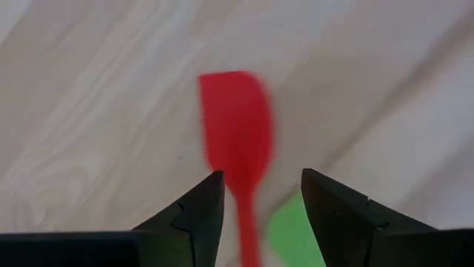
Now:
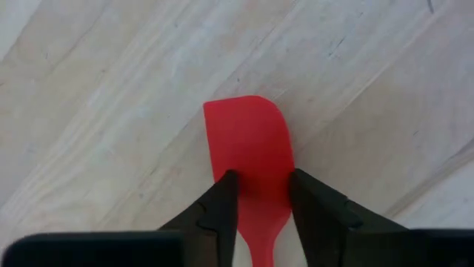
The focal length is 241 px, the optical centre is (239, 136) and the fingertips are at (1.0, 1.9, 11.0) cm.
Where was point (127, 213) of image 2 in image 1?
[115, 176]
